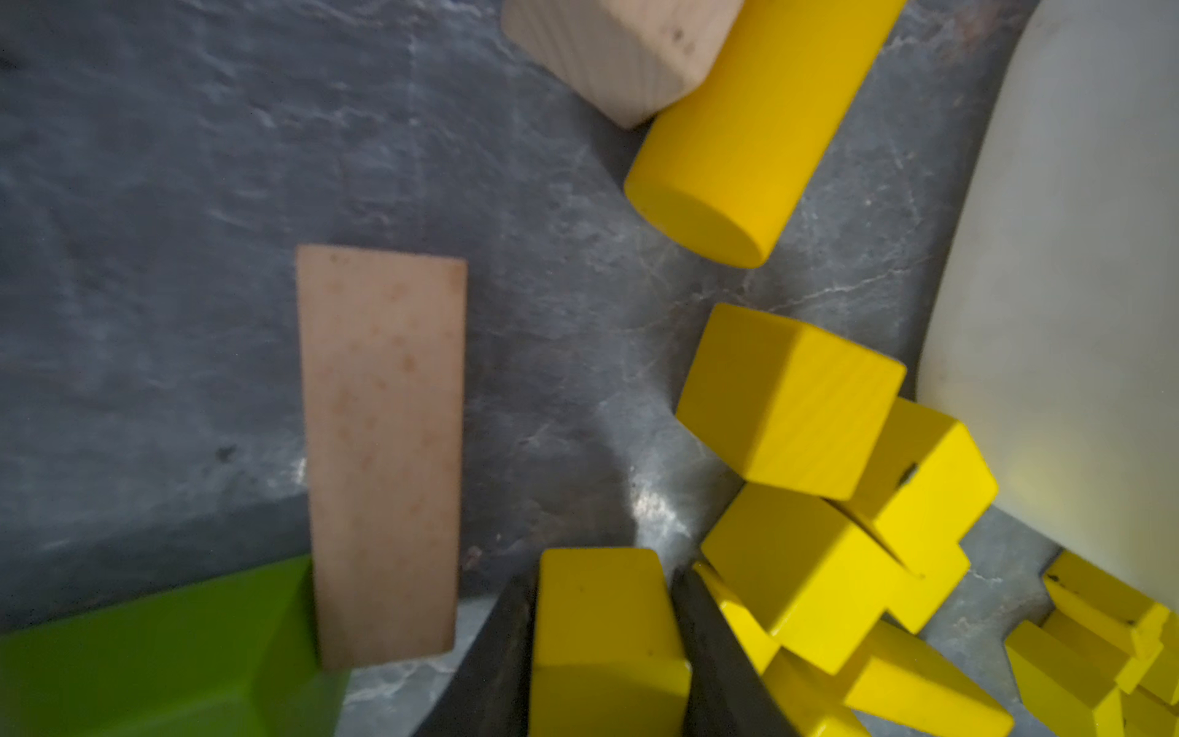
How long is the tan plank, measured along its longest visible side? 74 millimeters
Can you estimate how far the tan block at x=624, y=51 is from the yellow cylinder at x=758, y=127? 23 millimeters
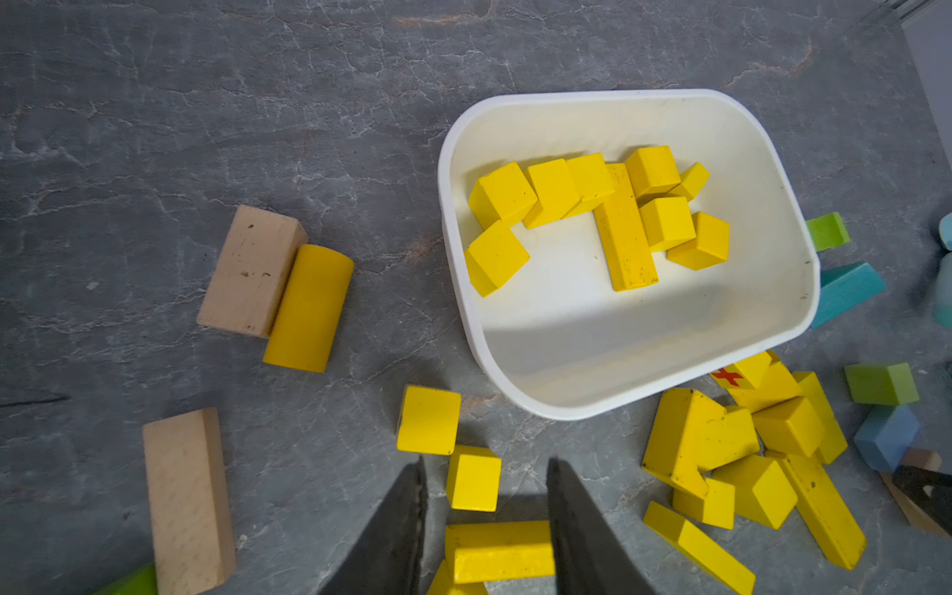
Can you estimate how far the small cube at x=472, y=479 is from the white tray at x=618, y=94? 226 millimeters
